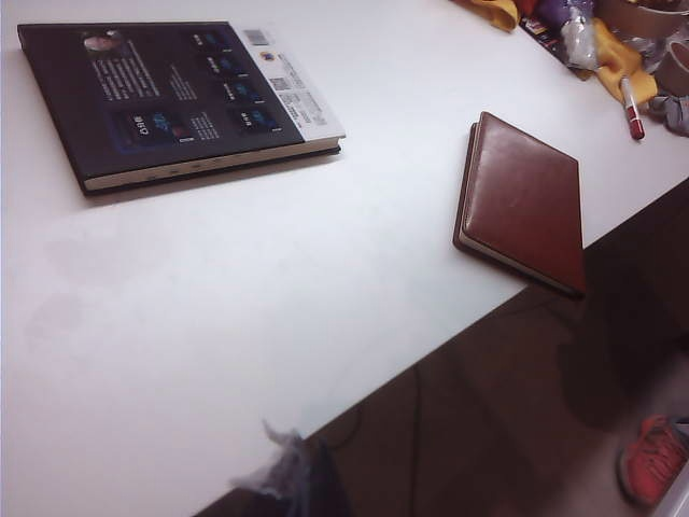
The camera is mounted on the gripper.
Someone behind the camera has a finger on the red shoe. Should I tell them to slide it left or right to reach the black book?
left
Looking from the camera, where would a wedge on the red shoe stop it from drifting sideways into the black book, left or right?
left
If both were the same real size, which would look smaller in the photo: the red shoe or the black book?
the red shoe
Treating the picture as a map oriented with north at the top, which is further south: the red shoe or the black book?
the red shoe
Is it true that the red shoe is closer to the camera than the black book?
no
